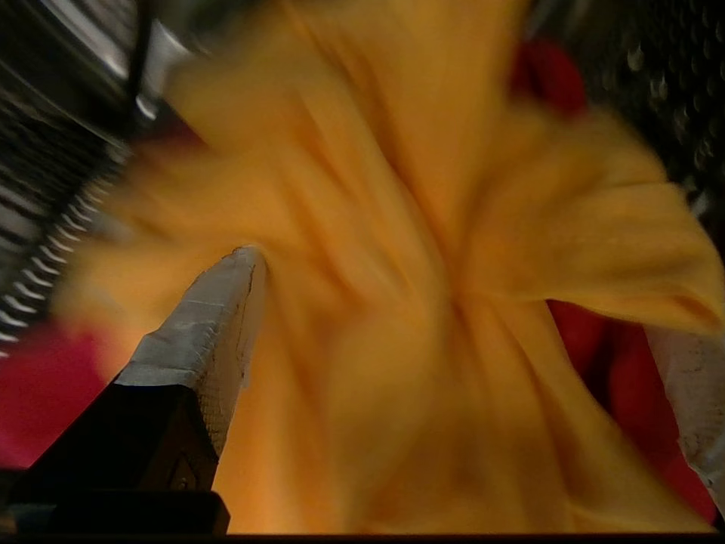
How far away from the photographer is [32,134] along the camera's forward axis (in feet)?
1.36

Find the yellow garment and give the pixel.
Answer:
[405,227]

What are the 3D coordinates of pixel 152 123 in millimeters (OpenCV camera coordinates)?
(-200, -142, 484)

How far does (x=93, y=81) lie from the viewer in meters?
0.47

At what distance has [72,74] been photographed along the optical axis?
45.5cm

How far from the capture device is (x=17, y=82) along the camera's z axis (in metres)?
0.42

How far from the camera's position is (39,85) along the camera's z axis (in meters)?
0.43

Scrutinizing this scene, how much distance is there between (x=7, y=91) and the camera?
41.3 cm

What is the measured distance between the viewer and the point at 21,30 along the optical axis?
1.394 ft

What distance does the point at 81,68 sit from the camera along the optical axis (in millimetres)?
460
